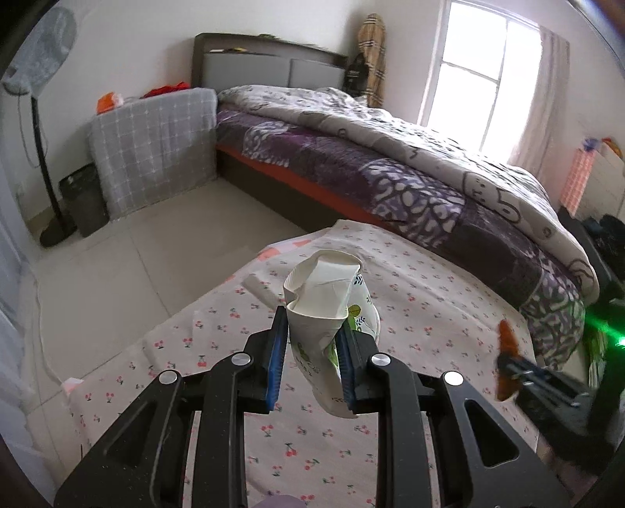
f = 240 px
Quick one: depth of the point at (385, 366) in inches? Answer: 3 in
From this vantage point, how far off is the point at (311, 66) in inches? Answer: 61 in
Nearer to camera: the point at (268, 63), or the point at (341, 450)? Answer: the point at (341, 450)
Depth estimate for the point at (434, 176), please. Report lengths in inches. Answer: 25 in
